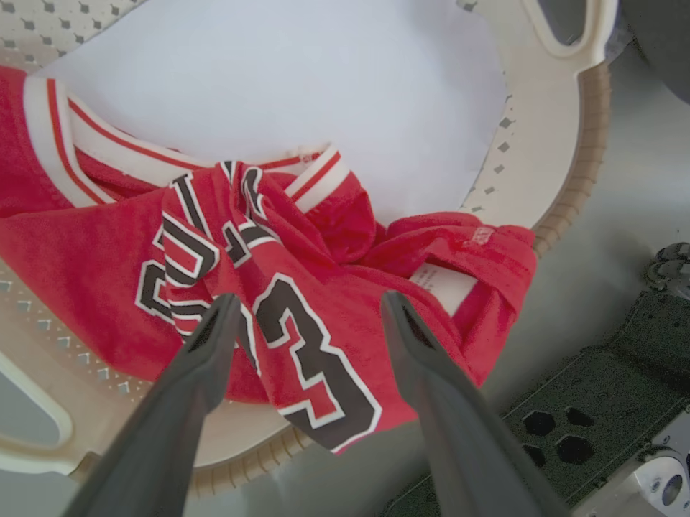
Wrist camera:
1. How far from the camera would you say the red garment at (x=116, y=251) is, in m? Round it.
0.16 metres from the camera.
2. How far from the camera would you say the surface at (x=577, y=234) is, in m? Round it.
0.40 metres from the camera.
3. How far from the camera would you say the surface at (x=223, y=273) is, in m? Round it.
0.14 metres from the camera.
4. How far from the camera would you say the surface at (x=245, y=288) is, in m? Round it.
0.14 metres from the camera.
